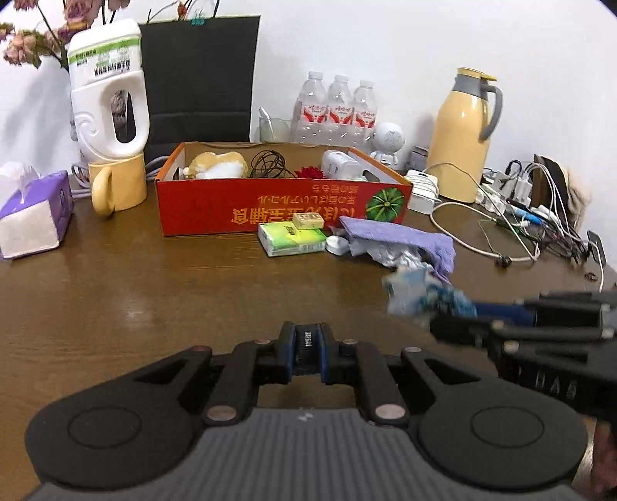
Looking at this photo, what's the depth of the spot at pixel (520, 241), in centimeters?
44.4cm
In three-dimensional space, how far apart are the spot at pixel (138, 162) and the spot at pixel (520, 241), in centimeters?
67.5cm
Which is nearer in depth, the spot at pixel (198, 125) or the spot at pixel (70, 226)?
the spot at pixel (70, 226)
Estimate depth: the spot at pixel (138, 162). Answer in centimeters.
35.7cm
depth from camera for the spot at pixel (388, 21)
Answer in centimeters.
50.7cm
